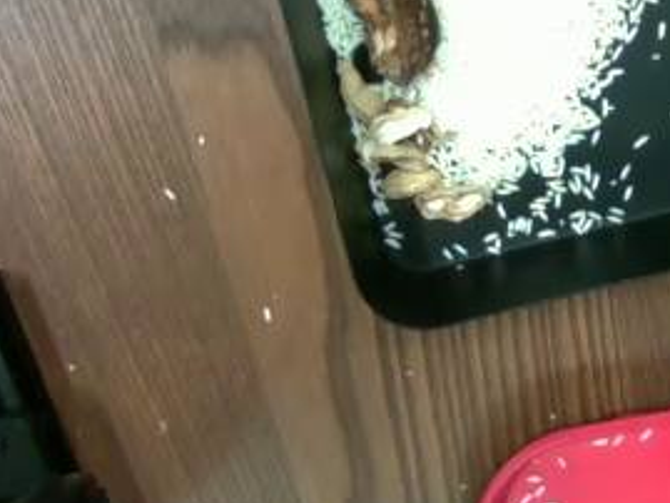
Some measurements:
What is the depth separation between the spot at 399,65 and the spot at 66,407, the farther of the two (mm)? Number only.
Answer: 68
Let me check the distance from the spot at 51,469 to the spot at 312,367. (in mm) Number only.
Answer: 104
Checking: how far is the spot at 387,232 from my camera right now (mm)? Number only.
Answer: 330
How far away does the spot at 178,90 sit from the point where this was shot (mm)? Number only.
Answer: 329
How far is the spot at 207,83 to the spot at 399,65 (mm)? Number only.
Answer: 76
The spot at 51,469 is how far from the camera (mm)? Number only.
Answer: 340
how far away is the spot at 312,367 from the camera in this shot
(in mm) Number only.
Answer: 354
